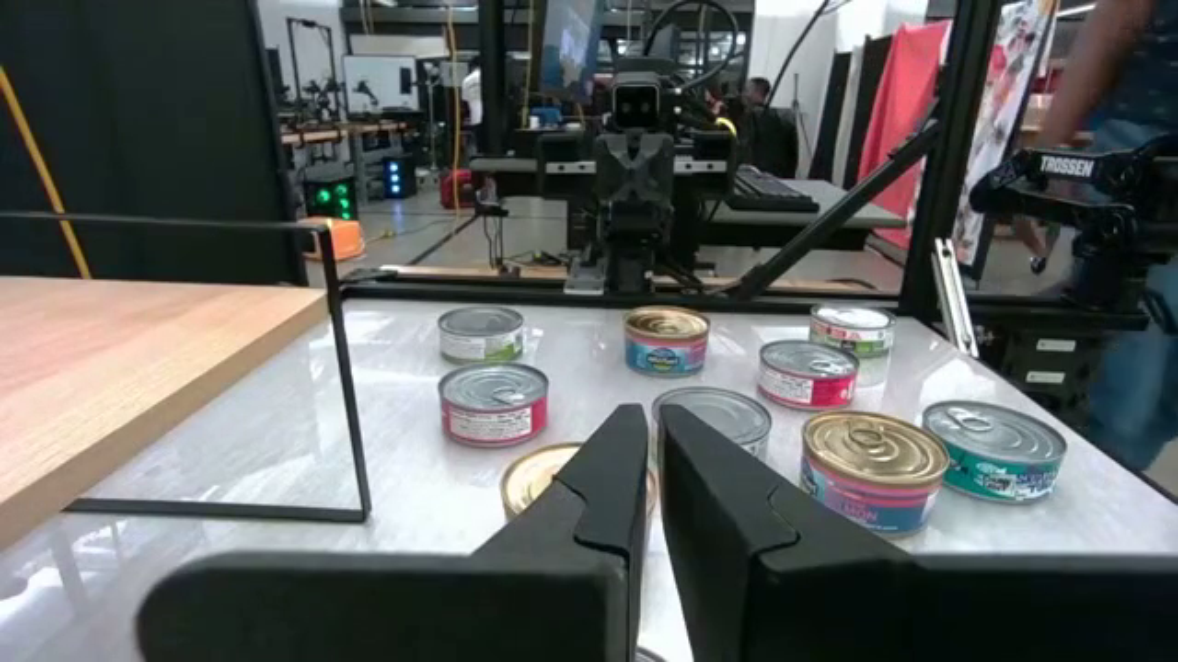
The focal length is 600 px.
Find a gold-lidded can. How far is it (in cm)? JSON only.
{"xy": [529, 471], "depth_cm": 34.0}
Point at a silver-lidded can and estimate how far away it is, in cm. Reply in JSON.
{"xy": [481, 330], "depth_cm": 59.2}
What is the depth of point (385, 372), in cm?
56.2
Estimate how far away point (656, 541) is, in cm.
34.9
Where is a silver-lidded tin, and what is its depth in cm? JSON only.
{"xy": [726, 410], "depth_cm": 43.5}
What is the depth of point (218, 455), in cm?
42.4
